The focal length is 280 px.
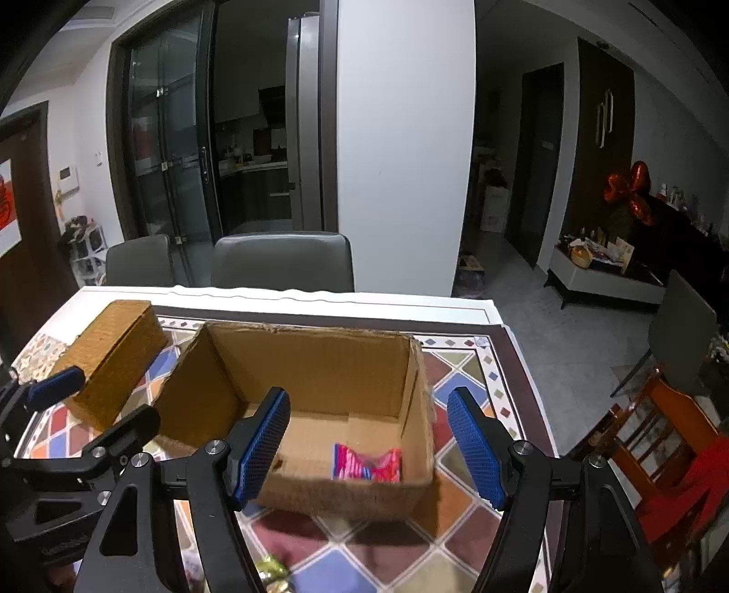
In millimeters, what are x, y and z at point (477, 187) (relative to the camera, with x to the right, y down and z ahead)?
(1339, -1565, 3034)

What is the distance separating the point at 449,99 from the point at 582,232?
5.335 ft

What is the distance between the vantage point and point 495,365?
43.1 centimetres

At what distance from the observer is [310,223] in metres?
1.460

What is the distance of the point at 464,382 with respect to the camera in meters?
0.404

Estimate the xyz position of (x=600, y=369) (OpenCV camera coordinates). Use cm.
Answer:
(148.4, 35.1, 132.2)

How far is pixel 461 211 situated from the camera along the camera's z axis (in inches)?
46.78

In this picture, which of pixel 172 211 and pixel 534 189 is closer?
pixel 172 211

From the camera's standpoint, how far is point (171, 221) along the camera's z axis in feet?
4.564

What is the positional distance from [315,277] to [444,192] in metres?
0.831

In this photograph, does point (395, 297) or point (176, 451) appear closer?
point (176, 451)

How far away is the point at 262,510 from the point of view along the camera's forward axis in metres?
0.242

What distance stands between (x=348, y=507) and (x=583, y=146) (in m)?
2.490

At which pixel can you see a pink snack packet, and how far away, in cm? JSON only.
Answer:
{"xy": [367, 463], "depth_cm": 28.4}

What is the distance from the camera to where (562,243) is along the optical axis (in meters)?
1.809

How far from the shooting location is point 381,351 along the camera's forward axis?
0.276 meters

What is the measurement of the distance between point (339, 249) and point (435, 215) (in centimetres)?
77.3

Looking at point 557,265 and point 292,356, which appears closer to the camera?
point 292,356
